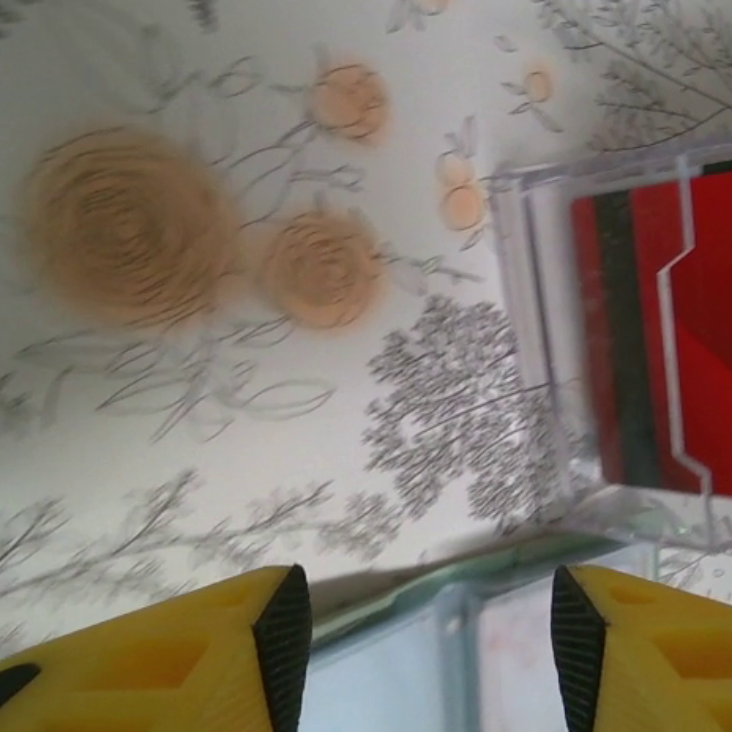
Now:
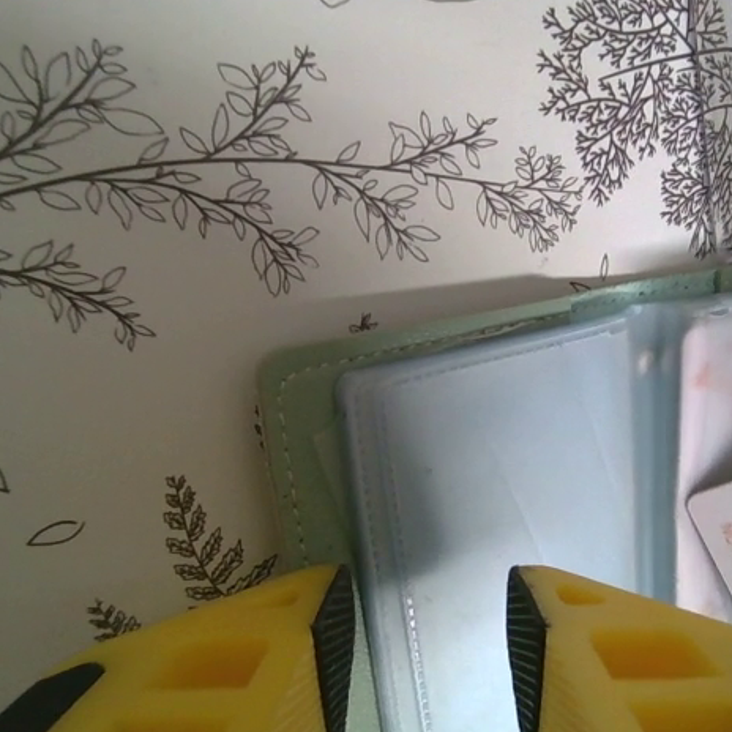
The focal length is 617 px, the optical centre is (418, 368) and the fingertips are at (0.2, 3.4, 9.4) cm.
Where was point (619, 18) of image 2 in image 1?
[427, 394]
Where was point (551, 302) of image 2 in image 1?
[376, 602]
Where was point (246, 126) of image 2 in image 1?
[145, 527]
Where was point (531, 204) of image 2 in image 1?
[358, 532]
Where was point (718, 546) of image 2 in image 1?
out of view
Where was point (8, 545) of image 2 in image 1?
out of view
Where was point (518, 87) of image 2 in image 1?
[347, 457]
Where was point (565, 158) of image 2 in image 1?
[386, 495]
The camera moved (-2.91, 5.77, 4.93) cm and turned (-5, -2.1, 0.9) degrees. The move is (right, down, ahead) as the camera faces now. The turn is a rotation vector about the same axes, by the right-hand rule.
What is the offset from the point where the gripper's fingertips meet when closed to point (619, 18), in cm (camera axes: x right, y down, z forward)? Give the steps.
Match in image 1: (427, 394)
Lens distortion: small
Without the rotation = (427, 394) rotated by (5, 2.1, -0.9) degrees = (450, 340)
Disparity in y = 340 - 18 = 322 px
Pixels from centre = 340 - 368 = -28 px
Depth = (focal length * move down - pixels from centre * move ahead) / disparity = (617 * 5.77 - (-28) * 4.93) / 322 = (3560.09 - (-138.04)) / 322 = 3698.13 / 322 = 11.5 cm
Right of the camera = (x - centre x) * depth / focal length = (619 - 418) * 11.5 / 617 = 3.7 cm
Down from the camera = (y - centre y) * depth / focal length = (18 - 368) * 11.5 / 617 = -6.5 cm
Offset = (right, down, depth) - fingertips = (3.7, -6.5, 11.5) - (0.2, 3.4, 9.4) = (3.5, -9.9, 2.1) cm
Is that point where the fingertips would close? no
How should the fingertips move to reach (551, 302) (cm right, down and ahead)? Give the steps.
Match in image 1: (376, 602)
Lens distortion: small
Without the rotation = (376, 602) rotated by (5, 2.1, -0.9) degrees = (403, 542)
Disparity in y = 542 - 302 = 240 px
Pixels from centre = 542 - 368 = 174 px
Depth = (focal length * move down - pixels from centre * move ahead) / disparity = (617 * 5.77 - 174 * 4.93) / 240 = (3560.09 - 857.82) / 240 = 2702.27 / 240 = 11.3 cm
Right of the camera = (x - centre x) * depth / focal length = (551 - 418) * 11.3 / 617 = 2.4 cm
Down from the camera = (y - centre y) * depth / focal length = (302 - 368) * 11.3 / 617 = -1.2 cm
Offset = (right, down, depth) - fingertips = (2.4, -1.2, 11.3) - (0.2, 3.4, 9.4) = (2.2, -4.6, 1.9) cm
Is that point where the fingertips would close? no
